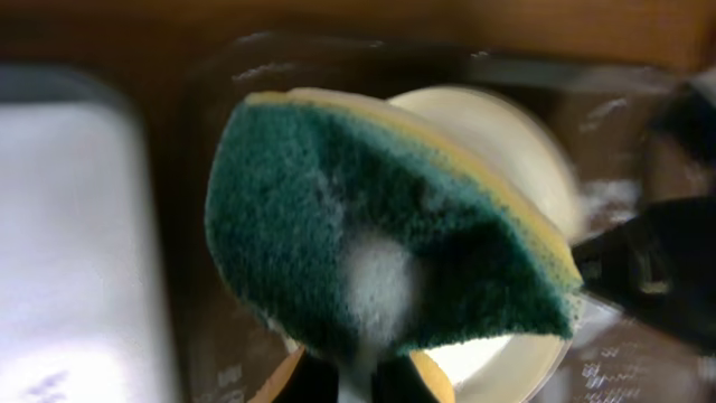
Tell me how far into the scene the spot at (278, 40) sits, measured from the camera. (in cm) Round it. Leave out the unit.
18
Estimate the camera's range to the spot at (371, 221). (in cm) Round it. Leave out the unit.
7
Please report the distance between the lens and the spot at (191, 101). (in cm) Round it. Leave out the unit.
16
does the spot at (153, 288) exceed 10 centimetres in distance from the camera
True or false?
true
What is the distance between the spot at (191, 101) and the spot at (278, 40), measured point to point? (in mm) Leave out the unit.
52
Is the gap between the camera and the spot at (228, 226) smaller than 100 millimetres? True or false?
true
